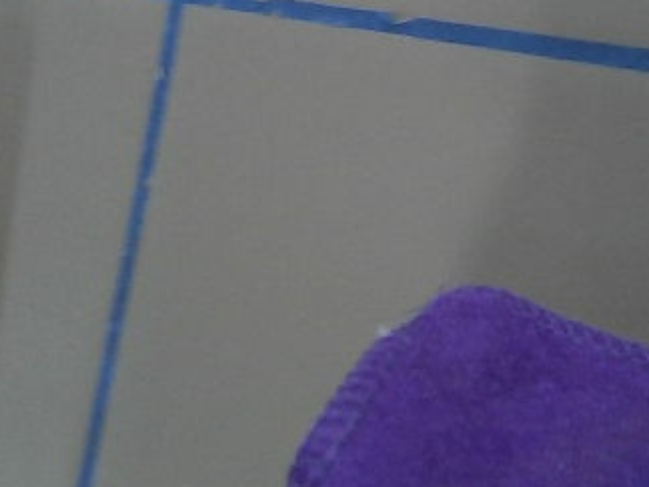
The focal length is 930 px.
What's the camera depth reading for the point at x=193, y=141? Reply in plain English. The photo places the point at x=193, y=141 at a depth of 19.5 inches.
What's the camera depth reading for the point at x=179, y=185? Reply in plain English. The photo places the point at x=179, y=185 at a depth of 19.7 inches.
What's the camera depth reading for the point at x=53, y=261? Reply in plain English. The photo places the point at x=53, y=261 at a depth of 21.3 inches.
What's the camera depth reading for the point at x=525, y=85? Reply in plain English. The photo places the point at x=525, y=85 at a depth of 16.2 inches.
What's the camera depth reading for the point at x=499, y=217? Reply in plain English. The photo places the point at x=499, y=217 at a depth of 16.4 inches.
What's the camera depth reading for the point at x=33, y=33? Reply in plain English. The photo places the point at x=33, y=33 at a depth of 21.7 inches.
